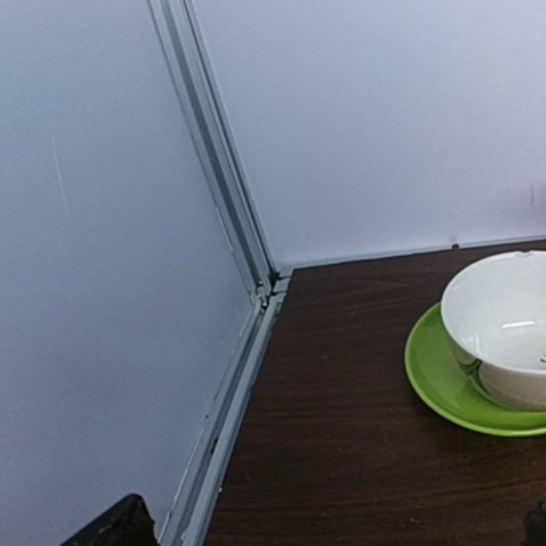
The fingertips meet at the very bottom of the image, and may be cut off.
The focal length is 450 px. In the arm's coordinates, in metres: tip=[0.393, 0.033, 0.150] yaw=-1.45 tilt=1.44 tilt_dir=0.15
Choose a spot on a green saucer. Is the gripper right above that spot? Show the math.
Green saucer: at (452, 392)
Spot straight below the gripper: below the picture
Offset right in the picture: about 0.048 m
Offset up in the picture: about 0.154 m
Picture right, in the arm's axes = (cos(yaw), sin(yaw)) = (cos(-1.45), sin(-1.45)) = (0.121, -0.993)
Picture up, in the arm's axes = (-sin(yaw), cos(yaw)) = (0.993, 0.121)
Move = offset right * picture right + offset up * picture up = 0.048 * (0.121, -0.993) + 0.154 * (0.993, 0.121) = (0.159, -0.029) m
Target = tip + move = (0.393, 0.033) + (0.159, -0.029) = (0.552, 0.004) m
Distance to move = sqrt(0.159^2 + (-0.029)^2) = 0.162 m
Lined up (within 0.02 m)? 0.162 >= 0.02, so no
